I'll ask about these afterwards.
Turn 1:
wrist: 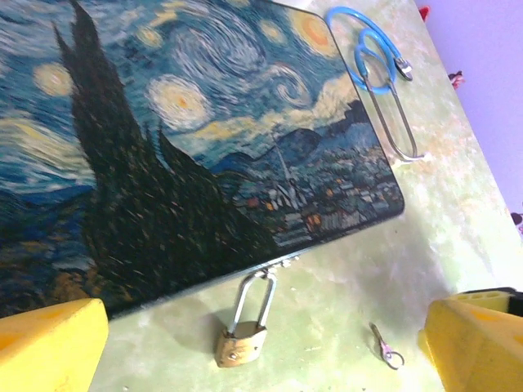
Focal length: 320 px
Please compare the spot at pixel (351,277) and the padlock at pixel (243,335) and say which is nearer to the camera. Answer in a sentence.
The closer one is the padlock at pixel (243,335).

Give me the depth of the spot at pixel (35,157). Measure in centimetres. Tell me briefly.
Somewhere near 11.9 cm.

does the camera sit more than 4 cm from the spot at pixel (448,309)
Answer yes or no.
Yes.

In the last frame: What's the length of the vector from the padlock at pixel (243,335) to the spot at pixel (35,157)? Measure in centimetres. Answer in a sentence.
I'd say 15.0 cm.

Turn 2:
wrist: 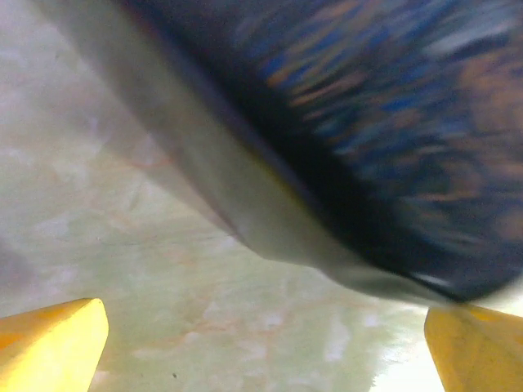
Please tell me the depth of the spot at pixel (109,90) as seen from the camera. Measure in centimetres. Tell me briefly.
Close to 11.4 cm.

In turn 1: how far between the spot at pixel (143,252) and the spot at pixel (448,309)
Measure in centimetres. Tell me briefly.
10.6 cm or so.

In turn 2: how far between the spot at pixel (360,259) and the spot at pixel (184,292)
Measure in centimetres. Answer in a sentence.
They're about 6.3 cm apart.

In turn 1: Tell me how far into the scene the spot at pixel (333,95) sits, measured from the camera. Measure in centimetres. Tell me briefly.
About 23.6 cm.

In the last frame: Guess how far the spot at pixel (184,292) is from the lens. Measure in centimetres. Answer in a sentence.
That's 10.7 cm.

